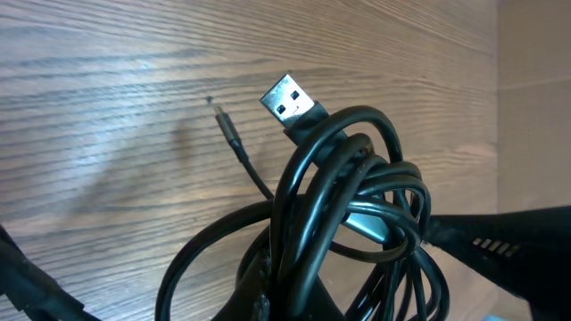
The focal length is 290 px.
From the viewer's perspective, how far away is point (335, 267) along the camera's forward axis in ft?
1.187

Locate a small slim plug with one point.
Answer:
(227, 126)

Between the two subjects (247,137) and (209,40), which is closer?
(209,40)

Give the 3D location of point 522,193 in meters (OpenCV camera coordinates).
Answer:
(0.581, 0.079, 0.706)

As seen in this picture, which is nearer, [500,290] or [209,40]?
[209,40]

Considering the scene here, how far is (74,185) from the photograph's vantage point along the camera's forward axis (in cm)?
19.5

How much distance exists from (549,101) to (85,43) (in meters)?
0.871

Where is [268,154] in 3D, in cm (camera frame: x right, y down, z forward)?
(-1.8, -0.6, 29.4)

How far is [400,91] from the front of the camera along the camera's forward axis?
0.444 m

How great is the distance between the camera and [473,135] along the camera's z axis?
2.066 ft

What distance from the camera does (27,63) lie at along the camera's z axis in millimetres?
179

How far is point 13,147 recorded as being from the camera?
0.578ft

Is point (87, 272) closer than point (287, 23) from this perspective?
Yes

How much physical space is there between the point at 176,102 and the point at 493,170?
0.784 m

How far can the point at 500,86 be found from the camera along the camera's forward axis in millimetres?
721

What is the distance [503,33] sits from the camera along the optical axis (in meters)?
0.706

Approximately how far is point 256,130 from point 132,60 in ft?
0.392

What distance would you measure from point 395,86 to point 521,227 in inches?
12.78

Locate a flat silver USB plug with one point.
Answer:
(290, 99)
